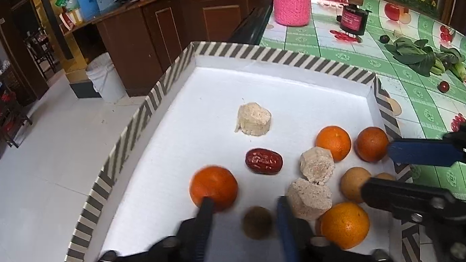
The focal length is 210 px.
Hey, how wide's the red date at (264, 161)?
Probably around 1.9 cm.
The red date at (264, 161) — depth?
15.4 cm or so.
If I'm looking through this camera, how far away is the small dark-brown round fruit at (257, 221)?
Around 14.0 cm.
